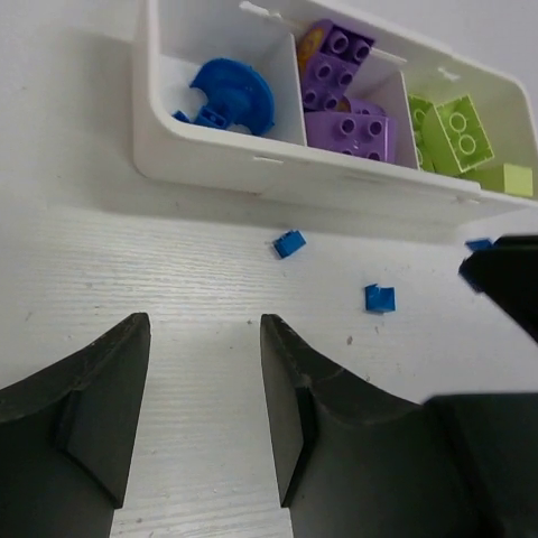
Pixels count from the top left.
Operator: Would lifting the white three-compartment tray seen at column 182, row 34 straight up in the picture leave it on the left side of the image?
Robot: yes
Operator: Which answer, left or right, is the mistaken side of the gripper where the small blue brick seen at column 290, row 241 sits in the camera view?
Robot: left
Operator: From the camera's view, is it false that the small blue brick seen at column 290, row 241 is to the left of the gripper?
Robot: yes
